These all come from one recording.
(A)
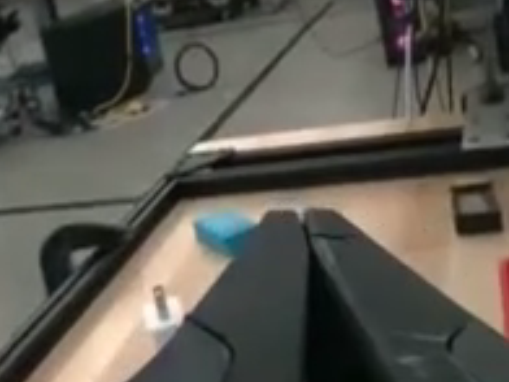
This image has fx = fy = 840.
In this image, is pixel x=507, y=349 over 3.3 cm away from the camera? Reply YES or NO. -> YES.
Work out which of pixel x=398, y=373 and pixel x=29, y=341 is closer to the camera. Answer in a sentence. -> Pixel x=398, y=373 is closest.
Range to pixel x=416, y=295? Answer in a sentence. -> It's 8.2 cm away.
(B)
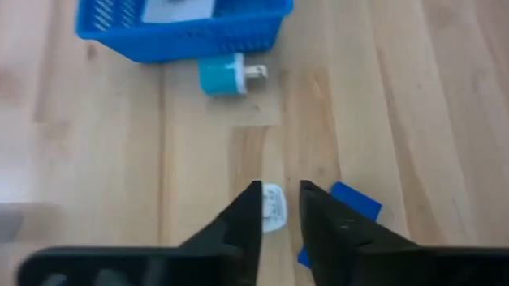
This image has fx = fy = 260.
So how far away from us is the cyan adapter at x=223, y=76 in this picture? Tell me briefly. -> 19.8 cm, roughly.
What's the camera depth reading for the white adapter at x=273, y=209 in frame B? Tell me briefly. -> Maybe 16.9 cm.
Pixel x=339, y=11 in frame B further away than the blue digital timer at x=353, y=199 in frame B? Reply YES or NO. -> YES.
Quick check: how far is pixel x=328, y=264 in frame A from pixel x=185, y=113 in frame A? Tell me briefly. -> Straight line: 405.4 cm.
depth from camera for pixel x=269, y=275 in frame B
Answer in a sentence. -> That's 19.1 cm.
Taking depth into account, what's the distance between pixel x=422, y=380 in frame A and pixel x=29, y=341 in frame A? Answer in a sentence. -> I get 57.4 cm.
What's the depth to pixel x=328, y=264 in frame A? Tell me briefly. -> Estimated at 8.9 cm.
